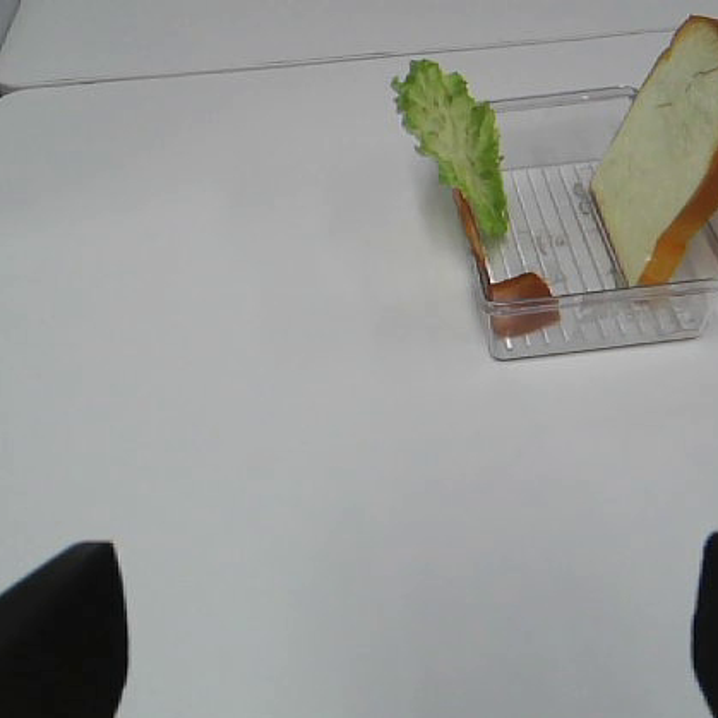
Question: I need the approach-axis distance from the fingertips to the bread. Measure in mm. Leave out the unit.
Answer: 376

Question: For alignment with the bread, how much vertical motion in the tool frame does the gripper need? Measure in mm.
Answer: 11 up

Question: How far left or right of the fingertips is the bread? Measure in mm.
Answer: 150 right

